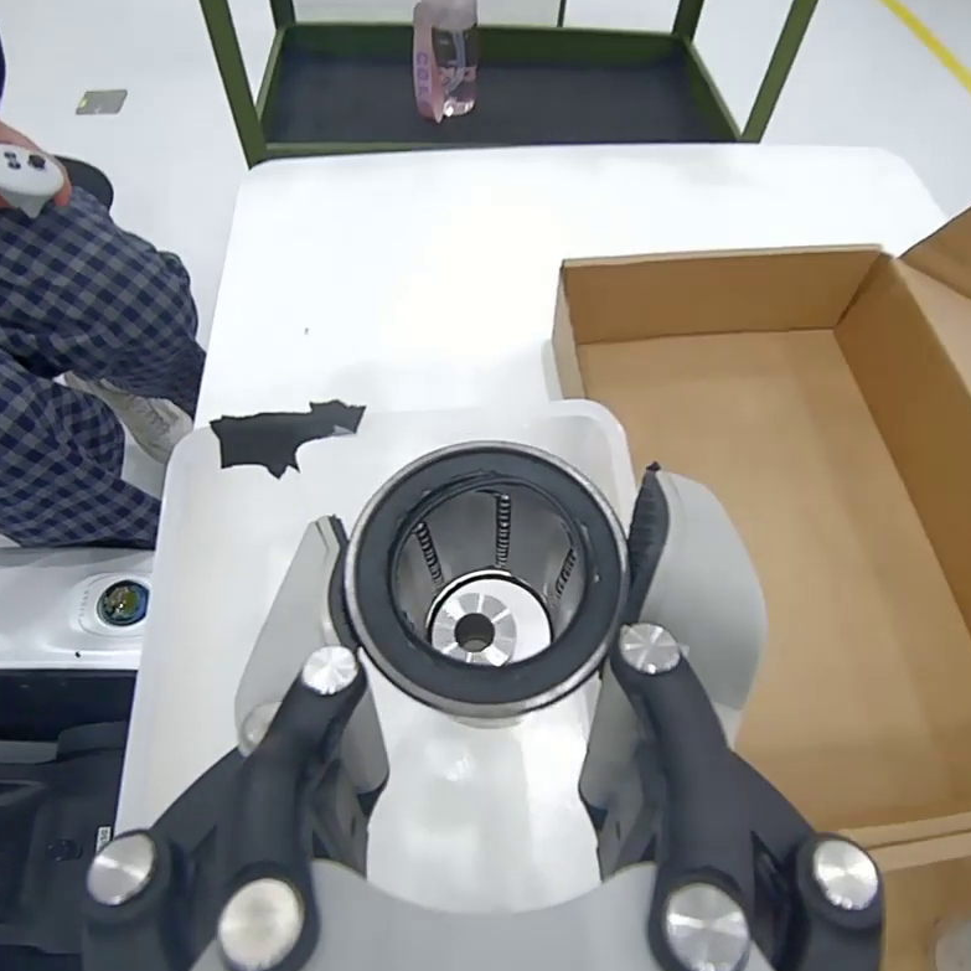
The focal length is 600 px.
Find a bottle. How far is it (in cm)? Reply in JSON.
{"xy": [445, 17], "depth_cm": 77.1}
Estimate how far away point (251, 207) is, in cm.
47.4
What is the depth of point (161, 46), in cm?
170.8
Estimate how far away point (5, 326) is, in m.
0.556
